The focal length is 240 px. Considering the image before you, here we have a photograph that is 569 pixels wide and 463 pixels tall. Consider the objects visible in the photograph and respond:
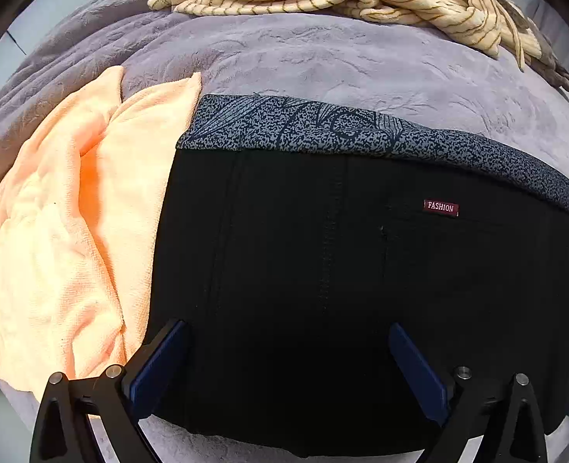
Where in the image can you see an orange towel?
[52, 239]

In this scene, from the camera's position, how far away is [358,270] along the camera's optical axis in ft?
0.374

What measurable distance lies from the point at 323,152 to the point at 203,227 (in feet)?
0.264

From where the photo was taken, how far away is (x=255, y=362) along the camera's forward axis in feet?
0.360

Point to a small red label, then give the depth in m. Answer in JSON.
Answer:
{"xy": [440, 207], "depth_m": 0.116}

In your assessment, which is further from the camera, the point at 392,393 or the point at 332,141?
the point at 332,141

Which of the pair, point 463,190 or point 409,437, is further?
point 463,190

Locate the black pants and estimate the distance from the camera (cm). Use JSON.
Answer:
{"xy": [324, 278], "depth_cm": 11.5}

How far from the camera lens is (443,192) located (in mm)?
117

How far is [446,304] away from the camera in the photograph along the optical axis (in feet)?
0.345

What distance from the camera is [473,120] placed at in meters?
0.122

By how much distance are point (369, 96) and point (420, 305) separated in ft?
0.448

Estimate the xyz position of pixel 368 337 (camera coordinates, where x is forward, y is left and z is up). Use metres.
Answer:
(0.105, -0.042, -0.052)

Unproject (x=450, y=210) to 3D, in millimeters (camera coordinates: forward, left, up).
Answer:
(114, -96, 14)

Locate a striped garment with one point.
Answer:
(324, 2)

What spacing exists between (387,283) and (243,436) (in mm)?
121

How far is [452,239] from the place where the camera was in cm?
11.2

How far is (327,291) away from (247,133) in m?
0.105

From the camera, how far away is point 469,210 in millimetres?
113

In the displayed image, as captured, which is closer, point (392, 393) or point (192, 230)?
point (392, 393)

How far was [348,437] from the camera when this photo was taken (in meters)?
0.093

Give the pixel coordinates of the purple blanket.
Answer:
[363, 65]
